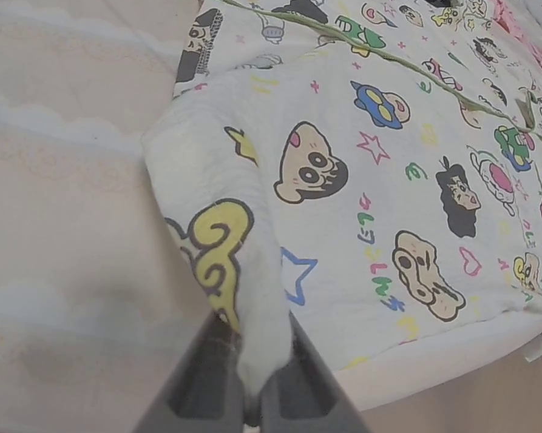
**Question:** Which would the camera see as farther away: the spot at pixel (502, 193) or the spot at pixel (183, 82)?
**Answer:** spot at pixel (502, 193)

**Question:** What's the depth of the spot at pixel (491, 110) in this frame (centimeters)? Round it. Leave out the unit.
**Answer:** 28

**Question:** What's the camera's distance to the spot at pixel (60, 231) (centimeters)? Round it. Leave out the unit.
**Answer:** 11

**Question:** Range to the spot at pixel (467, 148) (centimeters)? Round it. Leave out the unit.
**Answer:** 23

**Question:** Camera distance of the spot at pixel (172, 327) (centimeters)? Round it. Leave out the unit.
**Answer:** 12

